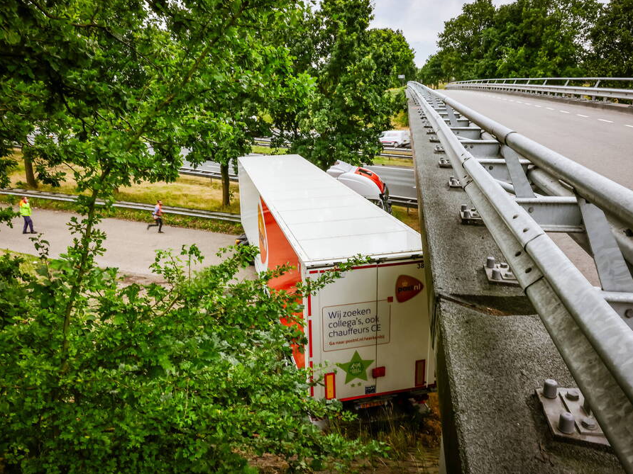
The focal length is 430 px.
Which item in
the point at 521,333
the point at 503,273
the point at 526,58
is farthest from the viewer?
the point at 526,58

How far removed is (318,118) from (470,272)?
1841 centimetres

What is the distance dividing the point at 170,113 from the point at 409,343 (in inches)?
208

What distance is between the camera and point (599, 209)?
5.79 ft

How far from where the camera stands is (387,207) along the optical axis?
2025 centimetres

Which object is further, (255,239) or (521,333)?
(255,239)

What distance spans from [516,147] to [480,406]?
1.67 m

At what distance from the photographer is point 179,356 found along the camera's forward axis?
3.38 meters

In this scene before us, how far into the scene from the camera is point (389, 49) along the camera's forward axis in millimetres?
23108

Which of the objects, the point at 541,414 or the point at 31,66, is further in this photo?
the point at 31,66

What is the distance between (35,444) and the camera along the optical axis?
3.10 m

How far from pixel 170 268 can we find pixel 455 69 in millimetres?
84681

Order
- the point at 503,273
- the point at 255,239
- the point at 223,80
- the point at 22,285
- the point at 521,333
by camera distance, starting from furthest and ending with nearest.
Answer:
the point at 255,239 > the point at 22,285 > the point at 223,80 > the point at 503,273 > the point at 521,333

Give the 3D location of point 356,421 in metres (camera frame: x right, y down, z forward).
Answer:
(0.69, 3.18, 7.46)

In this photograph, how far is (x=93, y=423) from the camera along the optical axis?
285 centimetres

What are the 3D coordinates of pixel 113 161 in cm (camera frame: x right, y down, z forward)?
(-156, -58, 332)

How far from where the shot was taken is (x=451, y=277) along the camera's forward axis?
317 centimetres

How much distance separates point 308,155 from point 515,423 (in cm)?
2066

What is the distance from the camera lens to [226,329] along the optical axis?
144 inches

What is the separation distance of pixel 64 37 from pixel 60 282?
1936mm

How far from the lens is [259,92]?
4506mm

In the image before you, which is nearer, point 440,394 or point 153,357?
point 440,394

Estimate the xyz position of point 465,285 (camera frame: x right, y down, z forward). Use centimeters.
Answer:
(105, 34, 306)
